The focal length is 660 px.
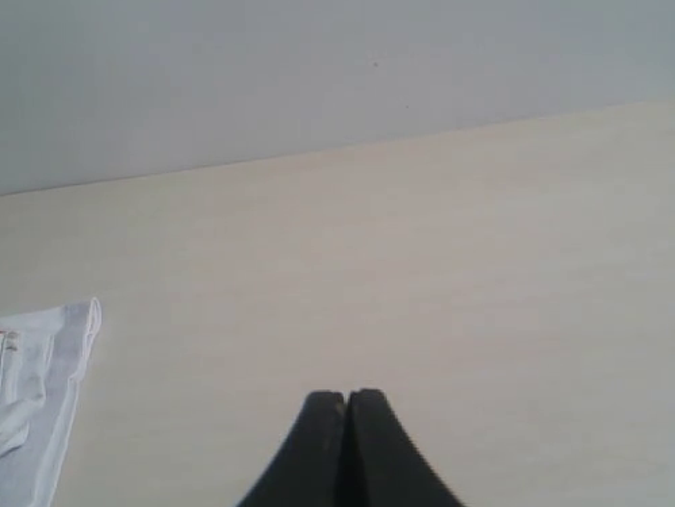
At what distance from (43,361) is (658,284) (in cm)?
39.0

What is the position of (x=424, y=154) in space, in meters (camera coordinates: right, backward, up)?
(0.081, -0.625, 0.093)

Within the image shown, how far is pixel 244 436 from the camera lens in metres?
0.358

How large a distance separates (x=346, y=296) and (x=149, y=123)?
0.956 feet

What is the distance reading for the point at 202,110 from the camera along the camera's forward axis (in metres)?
0.620

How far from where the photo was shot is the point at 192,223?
56.4 cm

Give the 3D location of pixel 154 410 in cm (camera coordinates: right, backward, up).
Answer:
(-10.4, -38.2, -9.0)

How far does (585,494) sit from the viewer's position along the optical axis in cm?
30.5

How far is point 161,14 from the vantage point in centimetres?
56.4

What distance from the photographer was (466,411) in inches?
13.95

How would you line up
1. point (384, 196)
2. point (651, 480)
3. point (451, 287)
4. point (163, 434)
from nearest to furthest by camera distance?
1. point (651, 480)
2. point (163, 434)
3. point (451, 287)
4. point (384, 196)

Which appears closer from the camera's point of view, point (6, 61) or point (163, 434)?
point (163, 434)

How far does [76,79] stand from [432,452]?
45.5 cm

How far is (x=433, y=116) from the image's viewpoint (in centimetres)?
64.8

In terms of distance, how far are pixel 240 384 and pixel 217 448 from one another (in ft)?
0.154

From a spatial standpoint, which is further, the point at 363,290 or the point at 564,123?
the point at 564,123

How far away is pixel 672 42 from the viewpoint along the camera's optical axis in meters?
0.626

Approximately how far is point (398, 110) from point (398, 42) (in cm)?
6.6

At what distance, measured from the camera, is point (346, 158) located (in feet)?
2.088

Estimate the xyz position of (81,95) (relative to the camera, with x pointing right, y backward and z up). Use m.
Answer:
(-0.228, -0.601, 0.141)

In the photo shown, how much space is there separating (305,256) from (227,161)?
0.649 ft

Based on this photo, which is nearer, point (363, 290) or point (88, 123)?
point (363, 290)

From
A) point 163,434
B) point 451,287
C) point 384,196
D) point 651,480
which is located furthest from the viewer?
point 384,196
